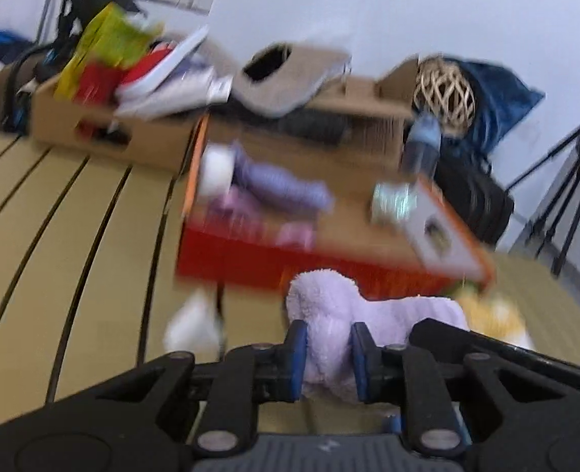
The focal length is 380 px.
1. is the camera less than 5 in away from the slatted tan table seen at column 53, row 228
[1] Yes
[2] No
[2]
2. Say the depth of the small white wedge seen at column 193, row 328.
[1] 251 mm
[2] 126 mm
[1]
